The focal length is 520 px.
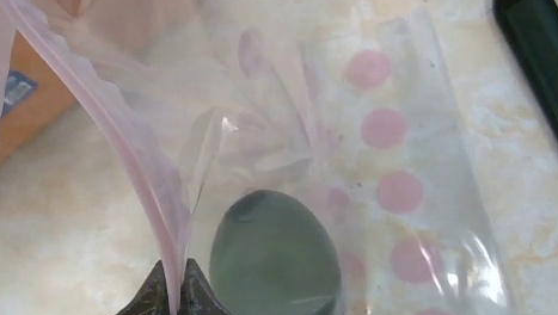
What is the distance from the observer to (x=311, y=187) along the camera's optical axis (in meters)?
0.29

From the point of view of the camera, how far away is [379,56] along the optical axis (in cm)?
34.0

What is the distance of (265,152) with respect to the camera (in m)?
0.22

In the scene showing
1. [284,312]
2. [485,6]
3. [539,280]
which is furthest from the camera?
[485,6]

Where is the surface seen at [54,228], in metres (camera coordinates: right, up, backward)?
(-0.161, -0.051, -0.349)

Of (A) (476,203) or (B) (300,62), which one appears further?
(B) (300,62)

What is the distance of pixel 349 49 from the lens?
345 mm

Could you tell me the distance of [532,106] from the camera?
0.31 m

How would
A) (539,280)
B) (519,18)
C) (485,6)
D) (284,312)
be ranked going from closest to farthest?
1. (284,312)
2. (539,280)
3. (519,18)
4. (485,6)

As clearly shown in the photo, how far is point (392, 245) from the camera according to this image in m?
0.30

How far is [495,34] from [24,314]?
13.88 inches

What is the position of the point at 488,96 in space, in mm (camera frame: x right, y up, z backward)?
(117, 34, -320)

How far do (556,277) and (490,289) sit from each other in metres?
0.03

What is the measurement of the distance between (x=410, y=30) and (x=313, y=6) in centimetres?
6.4

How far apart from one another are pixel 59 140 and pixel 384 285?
9.78 inches

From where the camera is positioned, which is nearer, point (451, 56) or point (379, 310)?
point (379, 310)

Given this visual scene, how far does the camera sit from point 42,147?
37.0 cm

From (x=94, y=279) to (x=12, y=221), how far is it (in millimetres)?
86

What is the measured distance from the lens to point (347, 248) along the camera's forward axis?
12.18 inches

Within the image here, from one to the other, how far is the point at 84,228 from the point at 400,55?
0.776ft

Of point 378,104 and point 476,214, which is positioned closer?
point 476,214

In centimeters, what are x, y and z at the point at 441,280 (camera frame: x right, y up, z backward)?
(8.7, -6.8, -29.5)

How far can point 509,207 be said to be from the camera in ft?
0.99
